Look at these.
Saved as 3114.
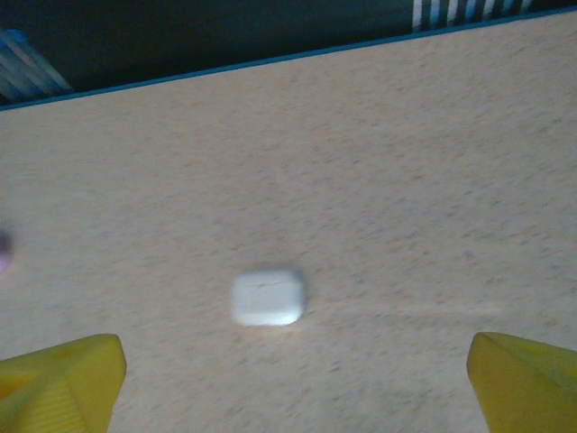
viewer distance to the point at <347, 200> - 318 millimetres
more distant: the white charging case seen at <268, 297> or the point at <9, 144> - the point at <9, 144>
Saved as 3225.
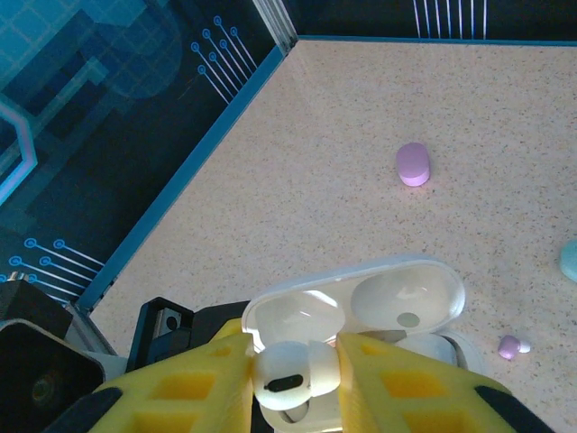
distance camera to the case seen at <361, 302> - 92 millimetres
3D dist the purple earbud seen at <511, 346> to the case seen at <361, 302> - 317 millimetres
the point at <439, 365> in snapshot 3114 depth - 242 millimetres
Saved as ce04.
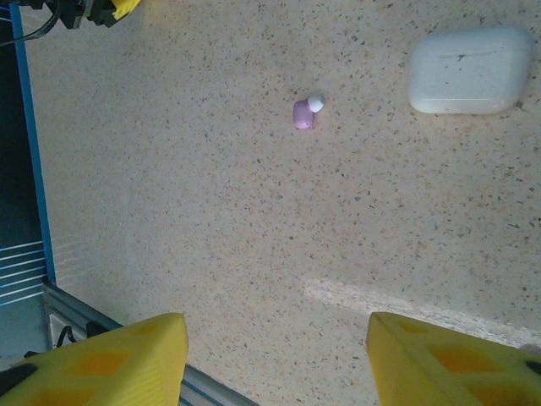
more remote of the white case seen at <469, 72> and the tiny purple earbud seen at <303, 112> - the tiny purple earbud
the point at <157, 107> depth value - 375 millimetres
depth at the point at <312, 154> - 264 millimetres
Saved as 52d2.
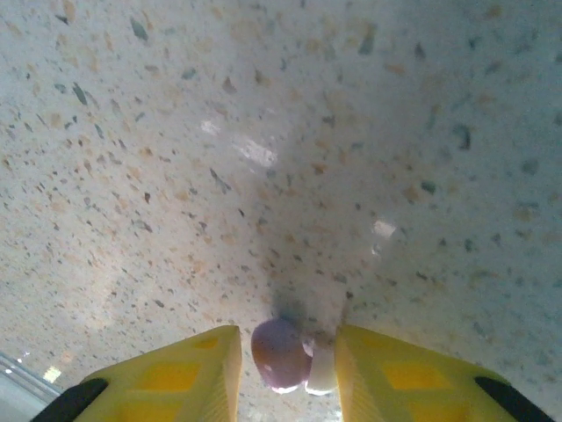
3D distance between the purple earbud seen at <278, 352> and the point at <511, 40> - 83 millimetres
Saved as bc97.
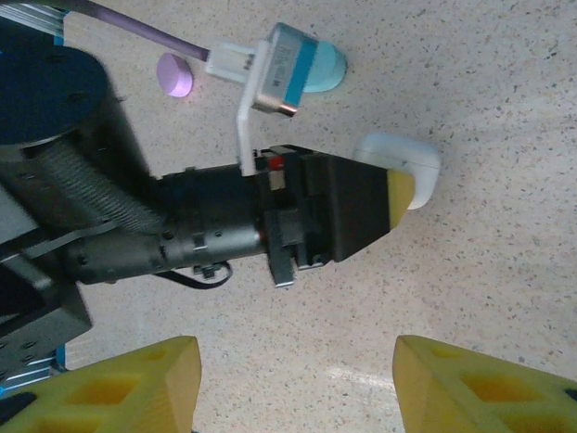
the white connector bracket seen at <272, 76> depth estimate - 178 millimetres
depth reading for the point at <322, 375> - 338 millimetres
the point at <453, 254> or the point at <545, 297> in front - the point at <545, 297>
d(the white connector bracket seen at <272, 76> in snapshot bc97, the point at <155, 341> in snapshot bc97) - 451 millimetres
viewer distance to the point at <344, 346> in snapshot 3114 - 263 millimetres
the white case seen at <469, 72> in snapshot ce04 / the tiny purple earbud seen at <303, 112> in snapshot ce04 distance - 111 millimetres
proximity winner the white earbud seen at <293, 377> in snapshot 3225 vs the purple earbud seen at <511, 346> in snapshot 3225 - the white earbud
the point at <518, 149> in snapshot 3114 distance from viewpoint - 299 millimetres
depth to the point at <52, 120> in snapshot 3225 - 564 millimetres
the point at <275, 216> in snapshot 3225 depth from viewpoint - 553 millimetres
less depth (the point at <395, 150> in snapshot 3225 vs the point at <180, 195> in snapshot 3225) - the point at <395, 150> in snapshot 3225
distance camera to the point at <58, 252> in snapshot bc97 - 168 millimetres
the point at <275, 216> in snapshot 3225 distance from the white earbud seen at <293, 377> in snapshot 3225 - 475 millimetres
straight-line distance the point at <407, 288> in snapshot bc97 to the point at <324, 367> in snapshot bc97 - 114 millimetres
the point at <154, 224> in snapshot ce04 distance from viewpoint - 414 millimetres
